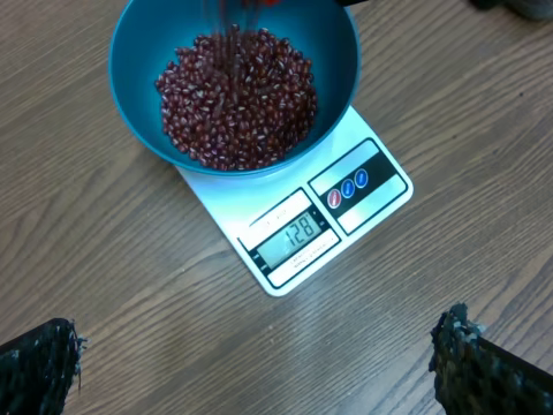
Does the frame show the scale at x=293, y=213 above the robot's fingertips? Yes.
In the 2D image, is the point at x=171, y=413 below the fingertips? Yes.
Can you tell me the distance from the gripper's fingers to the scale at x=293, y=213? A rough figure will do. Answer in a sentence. The gap between the jaw tips and the scale is about 8 in.
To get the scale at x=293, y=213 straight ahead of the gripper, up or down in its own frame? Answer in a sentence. For pointing at the scale at x=293, y=213, the required vertical shift in the gripper's frame is down.
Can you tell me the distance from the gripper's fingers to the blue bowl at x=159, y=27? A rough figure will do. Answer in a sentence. The gap between the jaw tips and the blue bowl is about 10 in.
